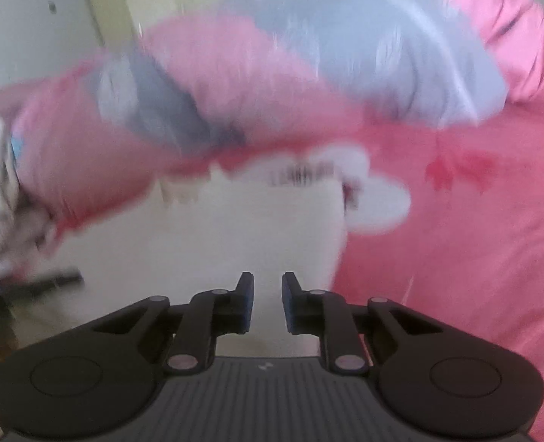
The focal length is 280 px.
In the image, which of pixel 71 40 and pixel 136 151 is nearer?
pixel 136 151

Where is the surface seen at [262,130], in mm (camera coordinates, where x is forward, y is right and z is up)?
(423, -14, 140)

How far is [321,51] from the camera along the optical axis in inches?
12.17

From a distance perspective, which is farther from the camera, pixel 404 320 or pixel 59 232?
pixel 59 232

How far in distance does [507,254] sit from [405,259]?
0.096 metres

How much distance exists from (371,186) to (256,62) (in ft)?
0.718

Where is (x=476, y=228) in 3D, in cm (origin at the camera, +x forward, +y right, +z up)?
(21.2, 18.7, -0.8)

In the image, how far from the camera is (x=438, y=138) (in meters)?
0.352

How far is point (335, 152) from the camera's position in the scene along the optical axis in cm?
39.6

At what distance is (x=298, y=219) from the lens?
0.264 m

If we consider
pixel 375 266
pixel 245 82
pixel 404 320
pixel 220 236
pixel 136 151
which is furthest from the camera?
pixel 136 151

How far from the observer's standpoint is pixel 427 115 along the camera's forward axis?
1.180ft

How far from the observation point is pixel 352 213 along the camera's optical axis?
287 mm

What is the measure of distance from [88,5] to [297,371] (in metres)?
2.755

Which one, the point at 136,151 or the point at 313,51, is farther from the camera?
the point at 136,151

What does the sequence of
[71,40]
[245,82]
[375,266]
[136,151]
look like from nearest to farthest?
1. [375,266]
2. [245,82]
3. [136,151]
4. [71,40]

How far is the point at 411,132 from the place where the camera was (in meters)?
0.385

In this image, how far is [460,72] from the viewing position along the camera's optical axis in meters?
0.291

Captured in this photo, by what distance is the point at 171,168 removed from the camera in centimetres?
46.5

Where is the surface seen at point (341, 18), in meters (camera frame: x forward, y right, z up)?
(0.289, 0.091, 0.258)

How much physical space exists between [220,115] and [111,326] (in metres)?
0.389

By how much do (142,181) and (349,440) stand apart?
0.490 metres

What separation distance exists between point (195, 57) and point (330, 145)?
0.801 feet
